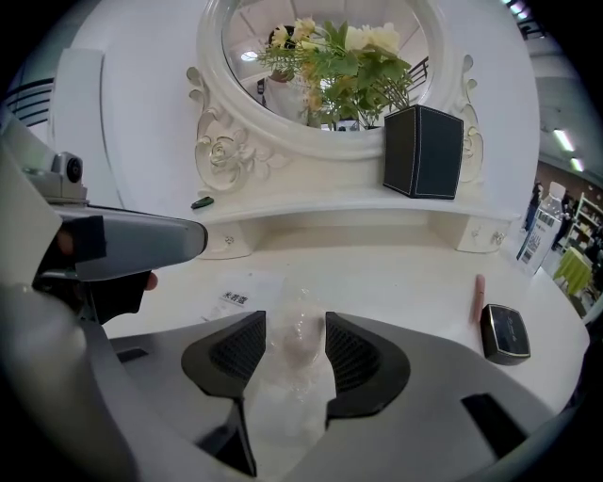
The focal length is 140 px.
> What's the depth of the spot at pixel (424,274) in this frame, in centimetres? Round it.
16cm.
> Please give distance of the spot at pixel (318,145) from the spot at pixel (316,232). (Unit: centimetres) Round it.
17cm.
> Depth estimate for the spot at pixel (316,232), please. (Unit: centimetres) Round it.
29cm.
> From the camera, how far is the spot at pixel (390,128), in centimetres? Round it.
16cm.
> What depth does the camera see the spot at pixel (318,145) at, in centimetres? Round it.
22cm.
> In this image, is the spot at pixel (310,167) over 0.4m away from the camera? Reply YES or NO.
NO.
